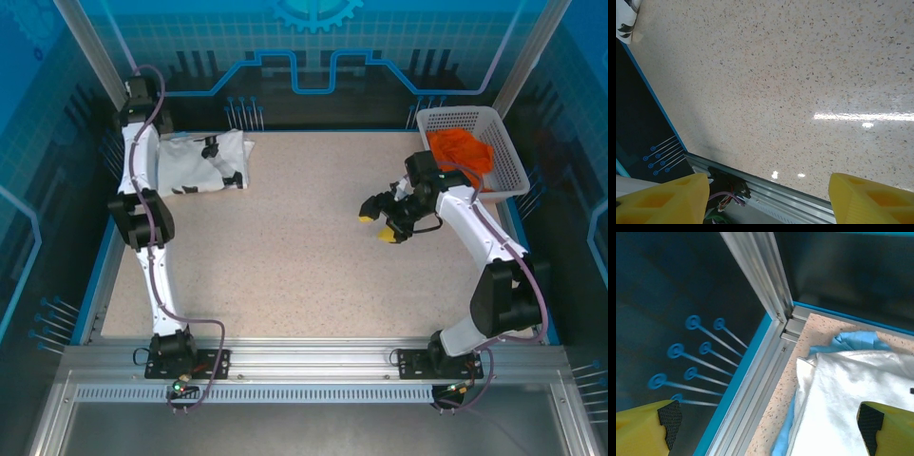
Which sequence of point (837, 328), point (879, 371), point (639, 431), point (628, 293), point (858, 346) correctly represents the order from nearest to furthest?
point (639, 431) → point (628, 293) → point (879, 371) → point (858, 346) → point (837, 328)

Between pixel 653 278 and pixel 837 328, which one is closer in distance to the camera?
pixel 653 278

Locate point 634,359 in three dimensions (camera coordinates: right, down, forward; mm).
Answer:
(-118, 14, 163)

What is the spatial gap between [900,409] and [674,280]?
0.632 feet

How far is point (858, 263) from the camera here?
0.206 metres

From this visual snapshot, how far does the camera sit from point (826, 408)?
199 millimetres

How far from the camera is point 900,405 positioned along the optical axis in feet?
0.628

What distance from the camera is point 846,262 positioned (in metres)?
0.212

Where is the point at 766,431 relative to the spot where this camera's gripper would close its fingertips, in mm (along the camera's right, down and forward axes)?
(1, 93, 168)

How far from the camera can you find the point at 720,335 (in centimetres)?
25.2

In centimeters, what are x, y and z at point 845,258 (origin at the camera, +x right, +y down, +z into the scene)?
(9.4, -9.8, 20.8)

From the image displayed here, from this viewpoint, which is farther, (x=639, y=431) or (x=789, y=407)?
(x=789, y=407)

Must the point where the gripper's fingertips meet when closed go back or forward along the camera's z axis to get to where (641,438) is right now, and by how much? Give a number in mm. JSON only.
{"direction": "back", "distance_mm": 26}

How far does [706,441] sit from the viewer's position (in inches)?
11.52

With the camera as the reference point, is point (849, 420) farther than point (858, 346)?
No

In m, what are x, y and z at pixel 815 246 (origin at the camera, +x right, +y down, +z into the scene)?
(0.060, -0.115, 0.215)

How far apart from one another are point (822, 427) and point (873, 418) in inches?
5.04

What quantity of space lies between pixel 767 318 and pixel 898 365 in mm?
215

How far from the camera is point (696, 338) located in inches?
8.53

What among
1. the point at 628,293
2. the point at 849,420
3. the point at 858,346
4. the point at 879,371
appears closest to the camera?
the point at 628,293

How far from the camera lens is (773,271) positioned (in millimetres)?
258

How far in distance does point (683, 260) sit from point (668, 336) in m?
0.076

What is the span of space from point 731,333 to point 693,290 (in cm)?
9.6

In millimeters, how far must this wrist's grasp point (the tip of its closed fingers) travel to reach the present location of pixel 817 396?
127

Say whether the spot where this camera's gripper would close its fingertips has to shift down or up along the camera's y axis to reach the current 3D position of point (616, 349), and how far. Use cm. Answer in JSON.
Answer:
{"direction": "up", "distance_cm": 3.0}

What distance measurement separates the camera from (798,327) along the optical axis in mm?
320

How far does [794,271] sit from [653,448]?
264 mm
